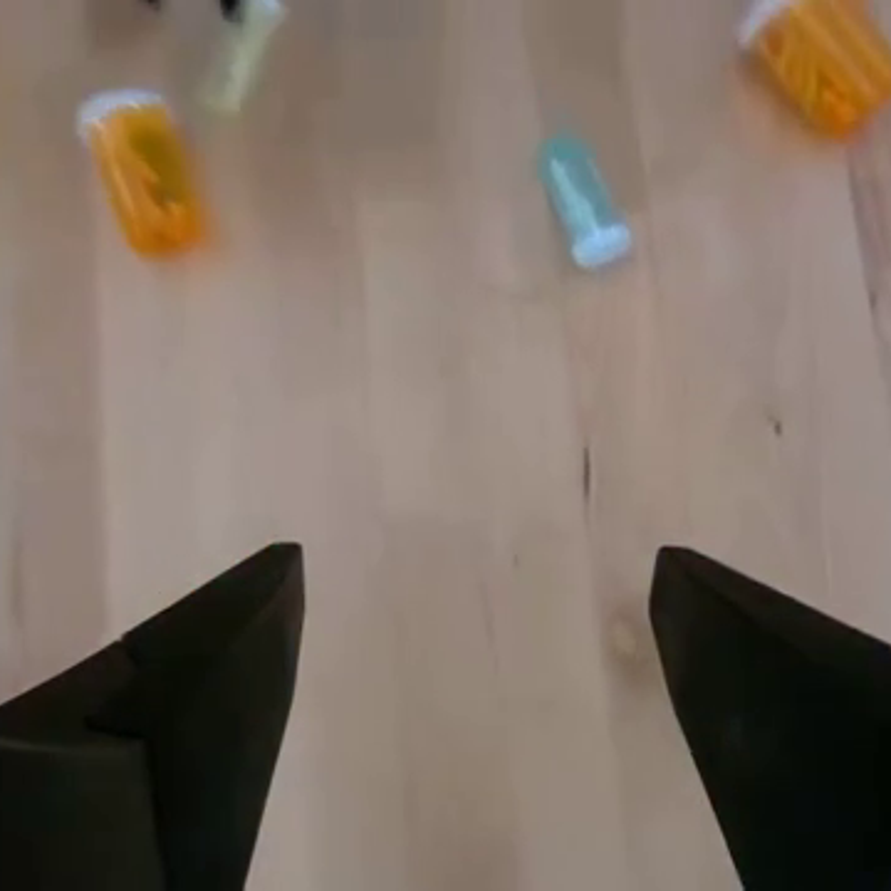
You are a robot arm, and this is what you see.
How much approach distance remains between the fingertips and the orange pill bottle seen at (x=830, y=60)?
Around 29.6cm

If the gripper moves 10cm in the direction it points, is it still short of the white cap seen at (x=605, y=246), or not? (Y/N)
Y

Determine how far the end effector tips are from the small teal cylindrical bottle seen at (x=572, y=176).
Around 31.8cm

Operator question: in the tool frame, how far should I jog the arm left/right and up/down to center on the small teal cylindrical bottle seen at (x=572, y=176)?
6.8cm right / 5.0cm up

